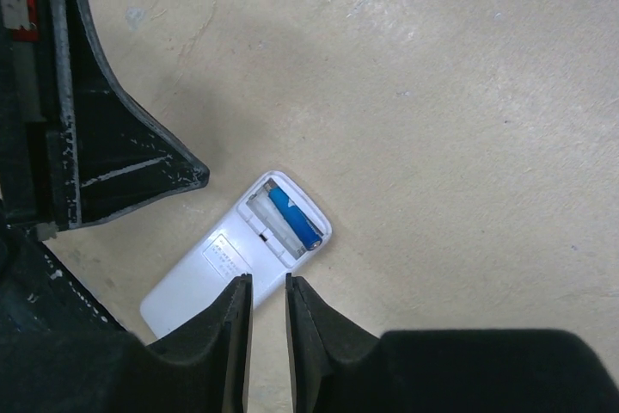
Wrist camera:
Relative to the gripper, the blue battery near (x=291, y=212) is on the right.
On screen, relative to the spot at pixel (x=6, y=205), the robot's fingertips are lower.
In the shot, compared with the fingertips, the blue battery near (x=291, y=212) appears higher.
